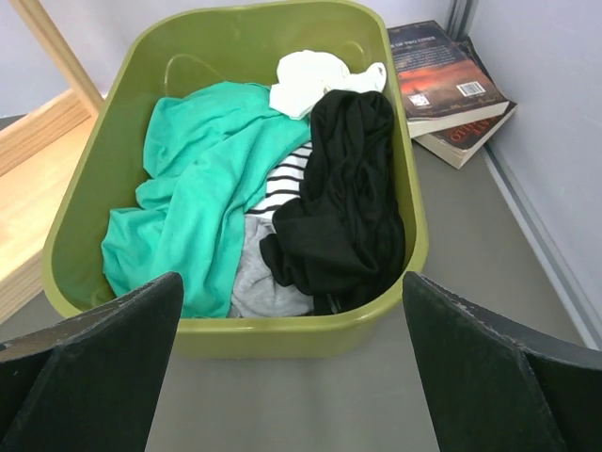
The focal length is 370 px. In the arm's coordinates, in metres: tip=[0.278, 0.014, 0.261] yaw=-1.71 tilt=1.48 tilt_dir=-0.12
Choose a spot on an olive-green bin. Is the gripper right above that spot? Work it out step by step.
Olive-green bin: at (198, 49)
Spot straight below the gripper: (320, 397)
Offset right in the image ≈ -0.135 m
Offset up in the image ≈ 0.375 m
Image right, in the arm's axes = (cos(yaw), sin(yaw)) = (cos(-1.71), sin(-1.71)) = (-0.139, -0.990)
Image up, in the arm's axes = (-sin(yaw), cos(yaw)) = (0.990, -0.139)
Move = offset right × image right + offset up × image up = -0.135 × (-0.139, -0.990) + 0.375 × (0.990, -0.139) = (0.390, 0.082) m
Goal = tip + move = (0.278, 0.014) + (0.390, 0.082) = (0.668, 0.096) m
Distance to move = √(0.390² + 0.082²) = 0.399 m
Lined up (within 0.02 m)? 0.399 ≥ 0.02, so no
